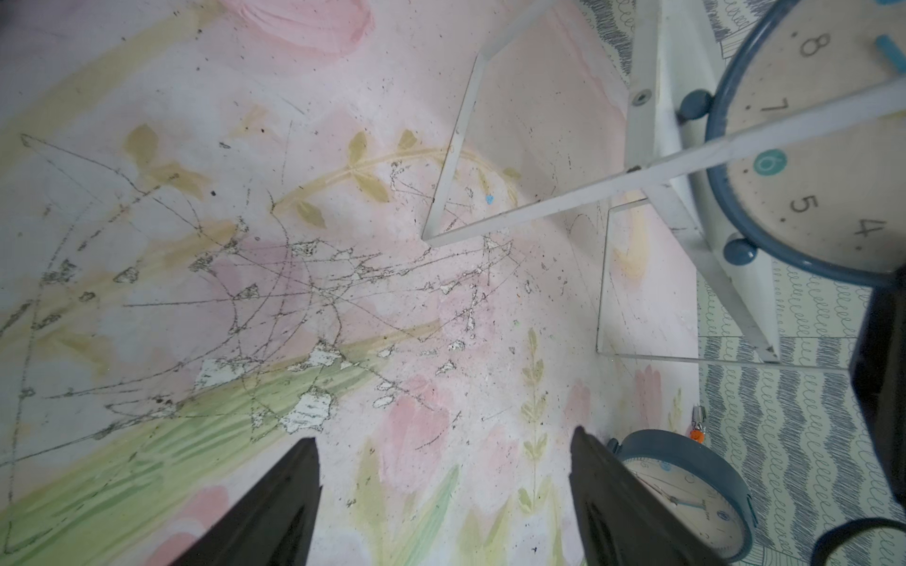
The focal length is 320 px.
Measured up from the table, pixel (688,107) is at 166mm.
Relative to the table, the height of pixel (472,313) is 0mm.
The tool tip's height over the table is 123mm.
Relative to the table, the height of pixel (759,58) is 191mm.
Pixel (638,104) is 155mm above the table.
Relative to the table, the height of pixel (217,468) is 0mm.
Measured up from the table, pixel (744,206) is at 178mm.
